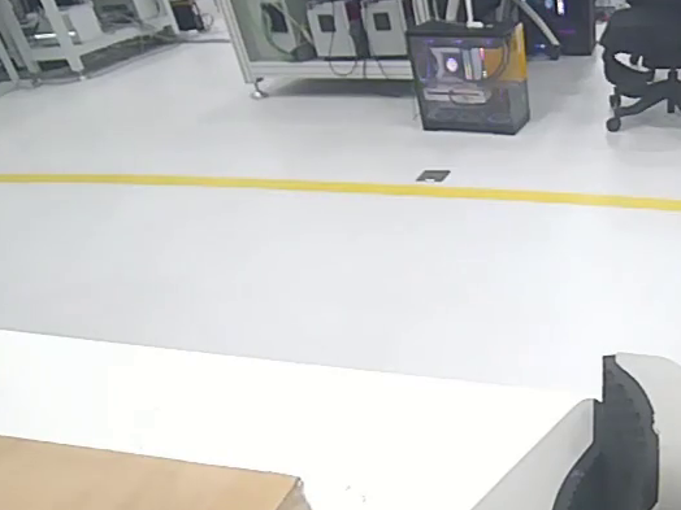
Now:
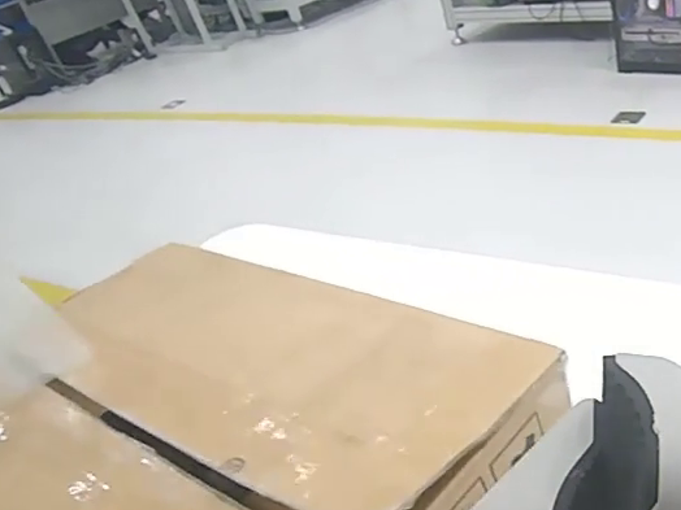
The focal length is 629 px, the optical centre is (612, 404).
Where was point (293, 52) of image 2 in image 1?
[73, 105]
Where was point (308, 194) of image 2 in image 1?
[86, 263]
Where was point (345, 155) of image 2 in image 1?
[128, 219]
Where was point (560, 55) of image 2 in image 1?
[364, 111]
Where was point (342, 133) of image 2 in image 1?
[126, 194]
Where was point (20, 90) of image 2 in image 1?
out of view
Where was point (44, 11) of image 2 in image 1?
out of view
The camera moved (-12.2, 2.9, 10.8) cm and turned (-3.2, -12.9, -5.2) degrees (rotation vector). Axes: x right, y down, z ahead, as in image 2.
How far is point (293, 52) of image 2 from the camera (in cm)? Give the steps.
Same point in image 1: (73, 105)
Lens distortion: too large to triangulate
Depth ≈ 381.1 cm
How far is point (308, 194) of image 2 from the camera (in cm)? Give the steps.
Same point in image 1: (86, 263)
Lens distortion: too large to triangulate
Depth ≈ 231.4 cm
